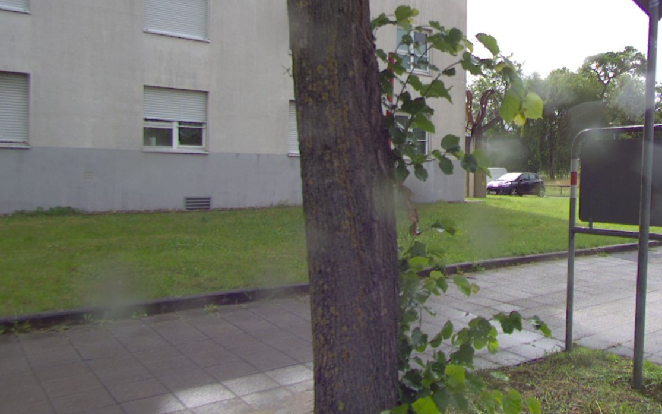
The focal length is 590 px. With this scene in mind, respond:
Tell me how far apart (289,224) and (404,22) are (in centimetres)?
892

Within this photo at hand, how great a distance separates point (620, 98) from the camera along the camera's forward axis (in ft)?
160

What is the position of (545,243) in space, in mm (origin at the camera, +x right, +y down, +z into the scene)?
(3372, 571, 8907)

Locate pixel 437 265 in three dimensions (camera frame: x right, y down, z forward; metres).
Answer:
(1.36, 0.72, 7.39)

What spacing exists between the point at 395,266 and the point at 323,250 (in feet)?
4.82

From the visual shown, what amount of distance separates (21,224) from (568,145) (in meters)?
52.3

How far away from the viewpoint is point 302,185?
16699mm

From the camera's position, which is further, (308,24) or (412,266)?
(412,266)

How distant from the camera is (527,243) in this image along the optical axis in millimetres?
9158

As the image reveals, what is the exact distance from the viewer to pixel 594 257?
29.0 ft

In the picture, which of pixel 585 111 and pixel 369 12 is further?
pixel 585 111

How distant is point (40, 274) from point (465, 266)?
4825 mm

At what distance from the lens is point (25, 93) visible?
43.5ft

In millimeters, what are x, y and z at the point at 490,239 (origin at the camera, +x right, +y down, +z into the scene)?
(2735, 535, 9840)

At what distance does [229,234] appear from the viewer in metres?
10.1

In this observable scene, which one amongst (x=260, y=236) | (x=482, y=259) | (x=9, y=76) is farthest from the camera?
(x=9, y=76)

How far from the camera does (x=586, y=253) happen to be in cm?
904

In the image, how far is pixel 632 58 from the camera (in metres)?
54.3

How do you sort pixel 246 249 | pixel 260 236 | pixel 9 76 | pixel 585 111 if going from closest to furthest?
pixel 246 249, pixel 260 236, pixel 9 76, pixel 585 111

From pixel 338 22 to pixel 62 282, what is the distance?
4944 mm

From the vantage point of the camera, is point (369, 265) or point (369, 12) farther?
point (369, 265)

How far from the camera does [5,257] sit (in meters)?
7.80

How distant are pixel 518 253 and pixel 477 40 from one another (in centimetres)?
631
